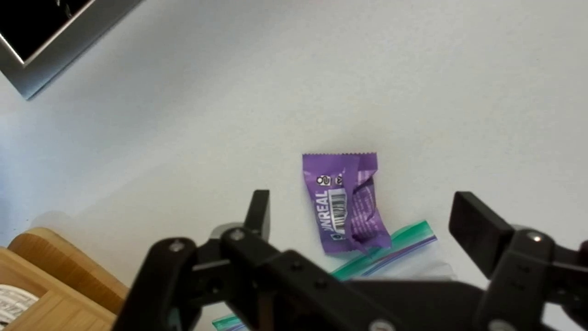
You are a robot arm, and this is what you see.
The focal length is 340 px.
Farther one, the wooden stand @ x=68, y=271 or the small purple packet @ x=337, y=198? the wooden stand
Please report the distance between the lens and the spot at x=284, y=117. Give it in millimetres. around 216 millimetres
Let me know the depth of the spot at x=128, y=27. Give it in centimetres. around 21.1 centimetres
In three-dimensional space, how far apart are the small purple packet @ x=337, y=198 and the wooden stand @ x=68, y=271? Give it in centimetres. around 22.4 centimetres
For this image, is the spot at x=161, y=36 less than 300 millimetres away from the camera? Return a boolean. true
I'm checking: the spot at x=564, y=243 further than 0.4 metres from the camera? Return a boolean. false
